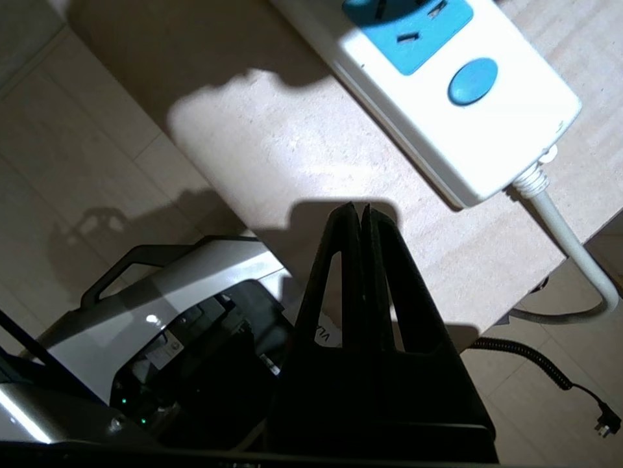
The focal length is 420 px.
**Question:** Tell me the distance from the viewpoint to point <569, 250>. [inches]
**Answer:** It's 6.9 inches away.

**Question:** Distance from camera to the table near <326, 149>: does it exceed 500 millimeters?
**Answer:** no

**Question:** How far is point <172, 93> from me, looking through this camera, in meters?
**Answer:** Somewhere near 0.192 meters.

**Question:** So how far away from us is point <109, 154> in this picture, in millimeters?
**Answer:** It's 940 millimeters away.

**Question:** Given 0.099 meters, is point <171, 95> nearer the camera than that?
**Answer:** no

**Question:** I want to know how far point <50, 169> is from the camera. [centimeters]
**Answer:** Depth: 95.7 centimeters.

